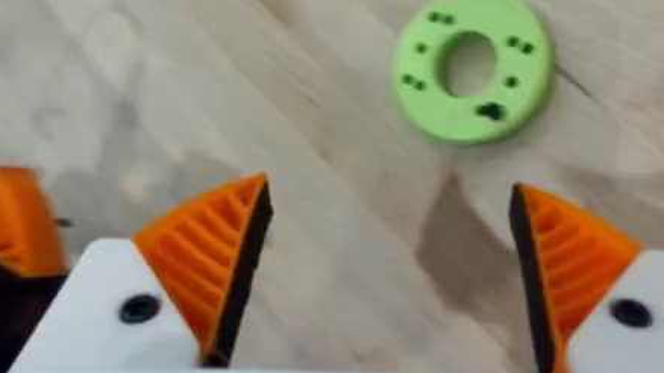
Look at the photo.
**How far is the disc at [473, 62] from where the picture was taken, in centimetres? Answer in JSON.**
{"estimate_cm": 32.0}

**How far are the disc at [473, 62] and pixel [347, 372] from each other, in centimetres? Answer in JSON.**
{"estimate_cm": 21.2}

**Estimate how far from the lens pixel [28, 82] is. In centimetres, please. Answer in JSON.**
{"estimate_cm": 53.1}

